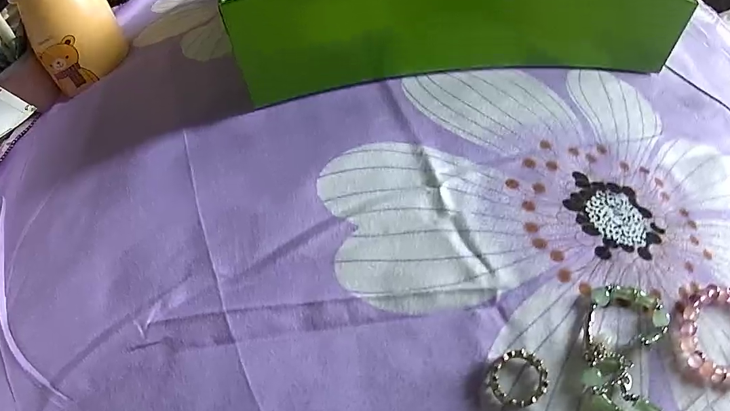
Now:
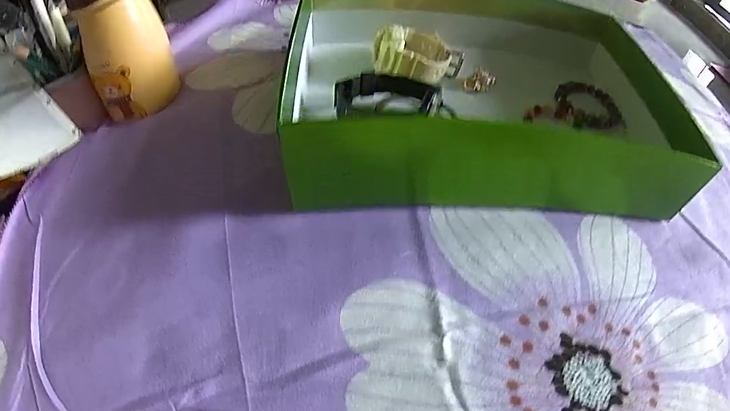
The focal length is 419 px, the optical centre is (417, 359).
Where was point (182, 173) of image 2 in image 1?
[137, 111]
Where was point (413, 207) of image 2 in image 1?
[382, 80]
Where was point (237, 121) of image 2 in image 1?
[187, 56]
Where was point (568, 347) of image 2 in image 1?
[585, 186]
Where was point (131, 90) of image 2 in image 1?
[78, 57]
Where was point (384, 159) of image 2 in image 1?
[339, 24]
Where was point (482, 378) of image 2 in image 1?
[494, 224]
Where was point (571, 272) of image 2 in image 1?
[569, 118]
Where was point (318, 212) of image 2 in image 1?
[280, 103]
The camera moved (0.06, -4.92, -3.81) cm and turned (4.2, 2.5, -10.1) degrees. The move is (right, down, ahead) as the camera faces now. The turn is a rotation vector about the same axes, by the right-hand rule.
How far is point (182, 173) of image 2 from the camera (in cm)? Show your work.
Match in image 1: (137, 111)
Lens distortion: too large to triangulate
Depth by eye: about 22.9 cm
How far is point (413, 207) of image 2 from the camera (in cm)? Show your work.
Match in image 1: (382, 80)
Lens distortion: too large to triangulate
Depth by eye: about 24.1 cm
